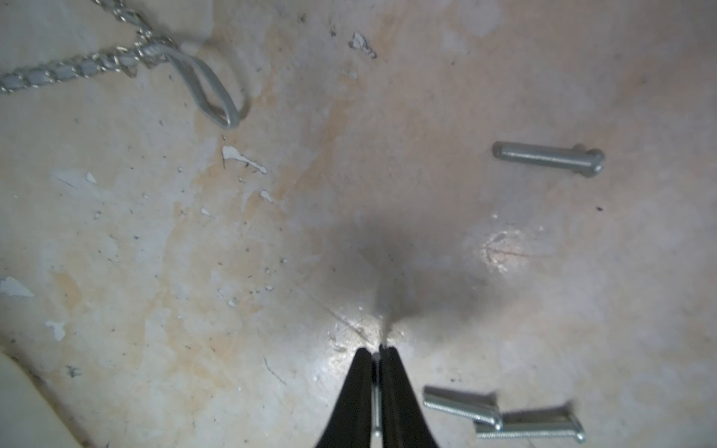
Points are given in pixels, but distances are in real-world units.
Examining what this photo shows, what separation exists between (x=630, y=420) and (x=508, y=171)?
114mm

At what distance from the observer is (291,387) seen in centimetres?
12.2

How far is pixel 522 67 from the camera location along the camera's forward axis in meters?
0.089

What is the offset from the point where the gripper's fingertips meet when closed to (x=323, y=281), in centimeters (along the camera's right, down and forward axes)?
(-2.0, -2.5, 1.6)

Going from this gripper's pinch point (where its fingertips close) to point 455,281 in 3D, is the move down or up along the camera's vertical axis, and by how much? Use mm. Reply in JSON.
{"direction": "up", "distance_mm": 27}

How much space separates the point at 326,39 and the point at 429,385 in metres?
0.141

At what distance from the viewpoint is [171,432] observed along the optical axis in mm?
135

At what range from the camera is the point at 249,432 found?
0.425 ft

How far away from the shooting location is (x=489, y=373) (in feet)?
0.360

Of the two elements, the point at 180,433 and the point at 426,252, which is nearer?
the point at 426,252

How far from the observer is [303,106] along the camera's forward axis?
9.9cm

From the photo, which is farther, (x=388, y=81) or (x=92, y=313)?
(x=92, y=313)

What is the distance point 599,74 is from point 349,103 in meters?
0.088

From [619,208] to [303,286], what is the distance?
12.8 centimetres

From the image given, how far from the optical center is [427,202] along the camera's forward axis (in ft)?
0.330

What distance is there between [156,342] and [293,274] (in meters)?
0.083

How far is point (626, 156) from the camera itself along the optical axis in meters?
0.090

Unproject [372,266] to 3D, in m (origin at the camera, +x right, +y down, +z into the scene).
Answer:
(0.003, 0.018, 0.107)

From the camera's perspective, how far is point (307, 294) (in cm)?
11.3

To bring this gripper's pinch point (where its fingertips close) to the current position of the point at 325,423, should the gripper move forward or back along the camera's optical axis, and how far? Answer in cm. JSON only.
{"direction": "back", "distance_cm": 3.4}

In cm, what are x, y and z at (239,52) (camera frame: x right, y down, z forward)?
(-5.0, -6.1, 9.8)

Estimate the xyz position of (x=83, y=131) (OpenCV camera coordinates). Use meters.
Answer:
(-0.126, -0.036, 0.111)

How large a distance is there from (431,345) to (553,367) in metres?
0.051

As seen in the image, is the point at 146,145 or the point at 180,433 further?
the point at 180,433

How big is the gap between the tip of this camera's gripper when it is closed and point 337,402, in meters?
0.027
